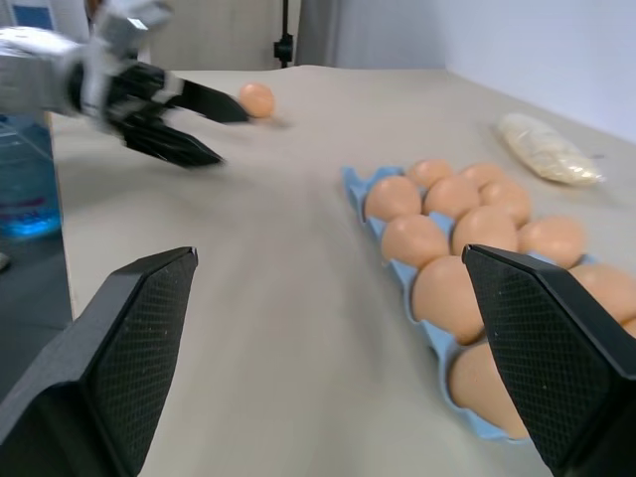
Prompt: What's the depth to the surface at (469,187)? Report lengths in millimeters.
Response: approximately 306 millimetres

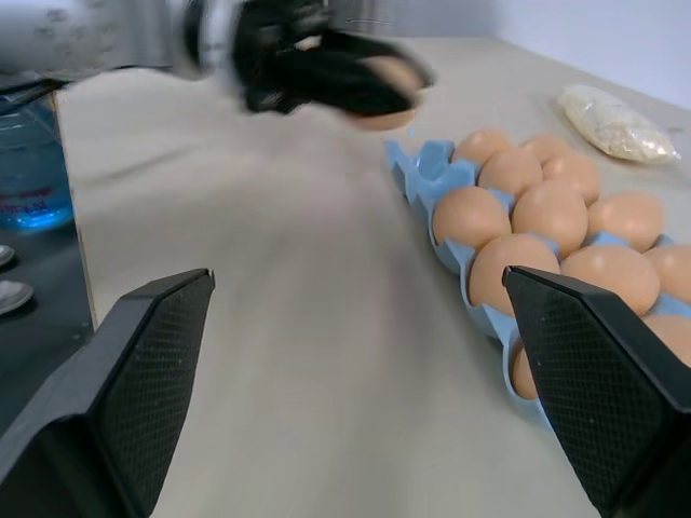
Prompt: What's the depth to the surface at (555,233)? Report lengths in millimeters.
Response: approximately 248 millimetres

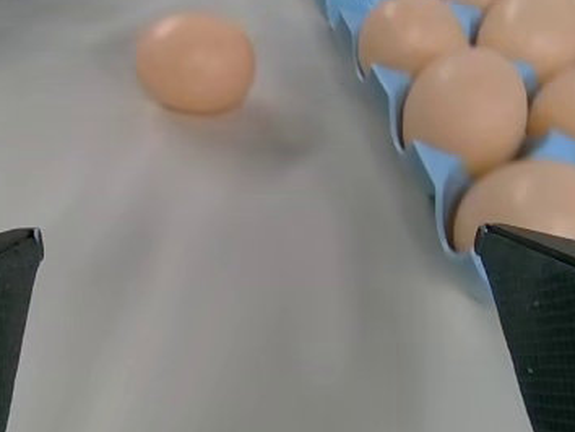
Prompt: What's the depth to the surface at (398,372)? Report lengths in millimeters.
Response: approximately 193 millimetres

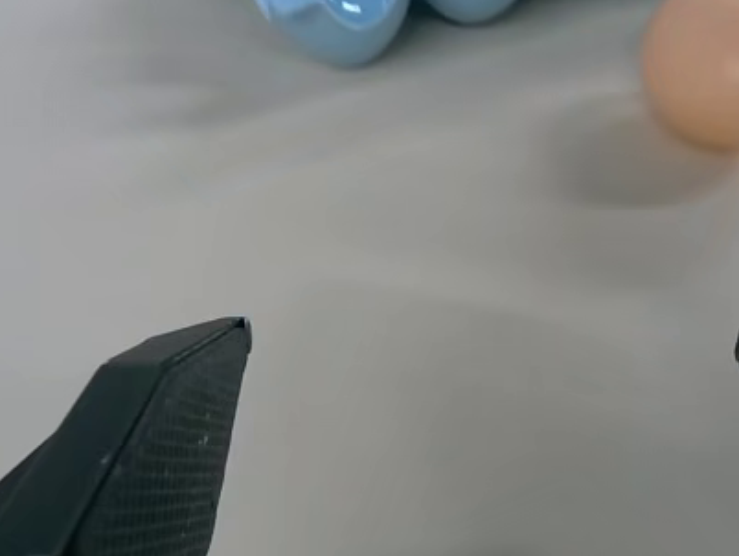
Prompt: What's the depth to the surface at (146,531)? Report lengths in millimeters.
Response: approximately 70 millimetres

